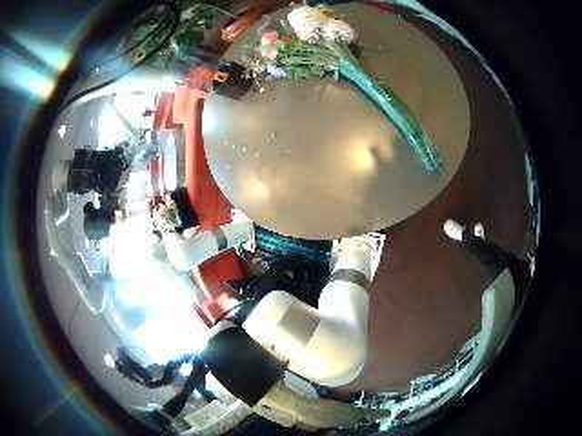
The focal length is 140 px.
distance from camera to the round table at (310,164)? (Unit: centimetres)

The round table at (310,164) sits about 30.0cm away.

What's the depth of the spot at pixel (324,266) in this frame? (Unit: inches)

Depth: 16.9in.

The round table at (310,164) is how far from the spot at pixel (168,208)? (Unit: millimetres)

The distance is about 1358mm.

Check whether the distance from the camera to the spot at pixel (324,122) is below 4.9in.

No.

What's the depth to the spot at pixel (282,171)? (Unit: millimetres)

About 343mm from the camera.

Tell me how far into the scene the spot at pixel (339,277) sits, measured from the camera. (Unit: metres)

Close to 0.243m.

